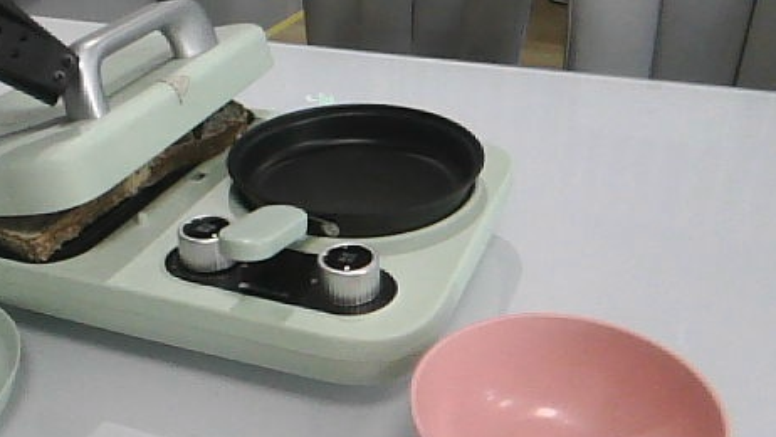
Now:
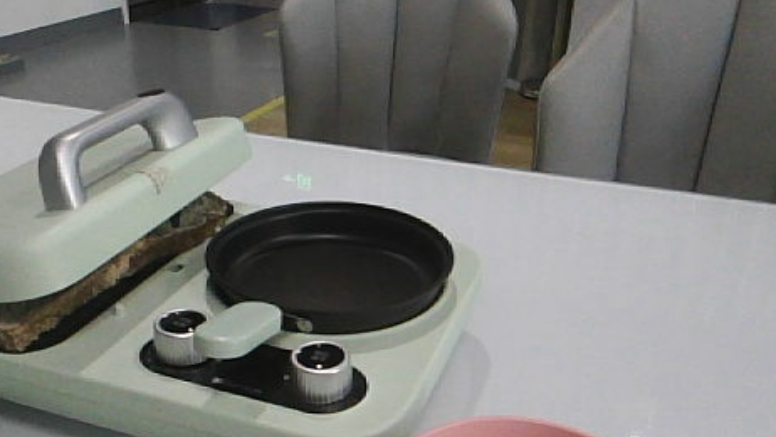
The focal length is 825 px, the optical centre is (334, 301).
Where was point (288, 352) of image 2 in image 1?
[314, 256]
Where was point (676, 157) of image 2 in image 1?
[715, 51]
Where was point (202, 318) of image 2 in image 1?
[226, 223]
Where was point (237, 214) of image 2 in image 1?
[259, 120]
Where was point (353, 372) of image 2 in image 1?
[381, 274]
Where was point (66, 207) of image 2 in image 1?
[89, 117]
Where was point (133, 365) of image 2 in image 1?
[159, 272]
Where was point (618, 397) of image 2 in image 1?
[655, 295]
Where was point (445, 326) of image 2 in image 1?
[476, 226]
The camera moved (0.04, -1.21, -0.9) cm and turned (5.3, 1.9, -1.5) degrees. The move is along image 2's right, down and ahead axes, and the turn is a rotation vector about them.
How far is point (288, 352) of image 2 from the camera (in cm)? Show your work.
In image 1: (314, 256)
Lens distortion: small
Without the rotation = (314, 256) rotated by (-5.3, -1.9, 1.5) degrees = (287, 331)
Disparity in y = 331 − 352 = -21 px
Pixels from centre = 331 − 301 = 30 px
Depth = (focal length × move down − pixels from centre × move ahead) / disparity = (825 × (-1.21) − 30 × (-0.9)) / (-21) = (-998.25 − (-27)) / (-21) = -971.25 / (-21) = 46.2 cm
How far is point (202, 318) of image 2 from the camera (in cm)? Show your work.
In image 1: (226, 223)
Lens distortion: small
Without the rotation = (226, 223) rotated by (-5.3, -1.9, 1.5) degrees = (200, 296)
Disparity in y = 296 − 318 = -22 px
Pixels from centre = 296 − 301 = -5 px
Depth = (focal length × move down − pixels from centre × move ahead) / disparity = (825 × (-1.21) − (-5) × (-0.9)) / (-22) = (-998.25 − 4.5) / (-22) = -1002.75 / (-22) = 45.6 cm
